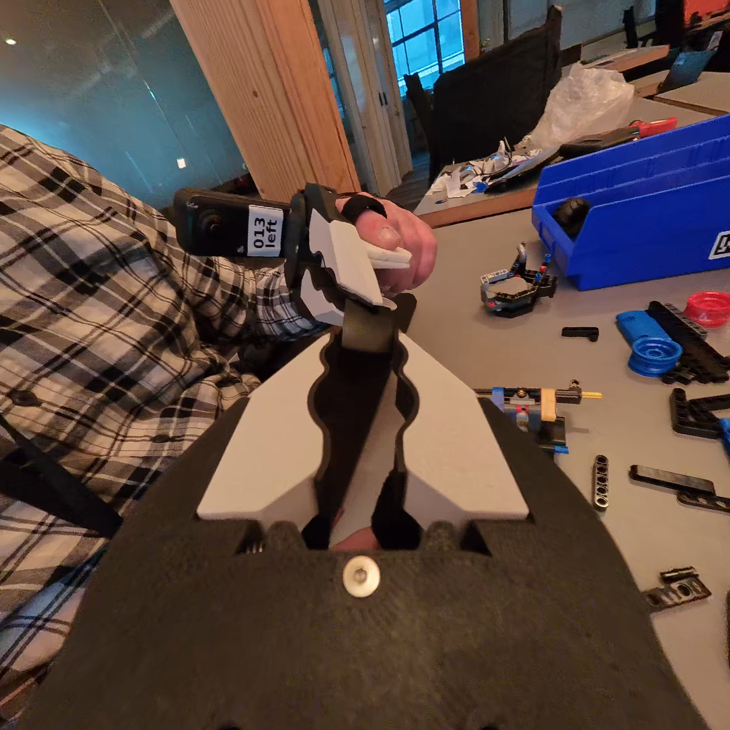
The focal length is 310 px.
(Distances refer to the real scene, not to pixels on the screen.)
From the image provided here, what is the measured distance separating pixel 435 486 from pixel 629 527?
0.21 m

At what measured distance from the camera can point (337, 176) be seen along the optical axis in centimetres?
67.3

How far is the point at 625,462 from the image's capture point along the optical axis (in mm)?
219

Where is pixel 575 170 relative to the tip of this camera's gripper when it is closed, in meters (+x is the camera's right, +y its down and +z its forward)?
(0.309, -0.272, 0.298)

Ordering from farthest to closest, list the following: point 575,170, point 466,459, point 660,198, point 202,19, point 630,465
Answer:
1. point 202,19
2. point 575,170
3. point 660,198
4. point 630,465
5. point 466,459

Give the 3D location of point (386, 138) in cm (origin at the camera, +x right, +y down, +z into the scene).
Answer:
(31.9, -336.4, 455.1)

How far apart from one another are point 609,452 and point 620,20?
7.36m

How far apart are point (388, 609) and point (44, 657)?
0.991 ft

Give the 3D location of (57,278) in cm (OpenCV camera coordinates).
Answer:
(-23.8, -6.7, 23.7)

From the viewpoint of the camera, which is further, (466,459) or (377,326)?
(377,326)

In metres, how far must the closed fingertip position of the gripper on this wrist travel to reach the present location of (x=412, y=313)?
0.31

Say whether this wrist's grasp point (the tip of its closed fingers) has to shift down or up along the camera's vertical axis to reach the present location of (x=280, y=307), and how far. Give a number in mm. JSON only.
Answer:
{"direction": "up", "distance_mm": 64}

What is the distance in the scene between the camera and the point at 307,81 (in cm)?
57.6

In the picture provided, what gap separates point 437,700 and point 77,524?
258mm

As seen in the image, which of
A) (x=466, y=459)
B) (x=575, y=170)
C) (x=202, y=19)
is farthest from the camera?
(x=202, y=19)

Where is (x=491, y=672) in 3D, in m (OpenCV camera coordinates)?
(0.017, 0.040, 0.040)

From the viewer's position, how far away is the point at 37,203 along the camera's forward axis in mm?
249

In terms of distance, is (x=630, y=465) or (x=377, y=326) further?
(x=630, y=465)

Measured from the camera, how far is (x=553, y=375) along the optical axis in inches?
11.61

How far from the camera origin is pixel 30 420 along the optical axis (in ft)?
0.66

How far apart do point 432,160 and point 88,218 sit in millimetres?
1616

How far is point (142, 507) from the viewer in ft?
0.21

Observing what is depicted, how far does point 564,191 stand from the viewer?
46.6cm

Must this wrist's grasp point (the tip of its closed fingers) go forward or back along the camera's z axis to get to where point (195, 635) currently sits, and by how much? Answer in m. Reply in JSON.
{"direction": "back", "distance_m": 0.109}

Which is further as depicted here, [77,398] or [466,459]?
[77,398]

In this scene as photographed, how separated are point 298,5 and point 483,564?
2.788ft

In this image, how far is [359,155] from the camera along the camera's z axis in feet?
13.40
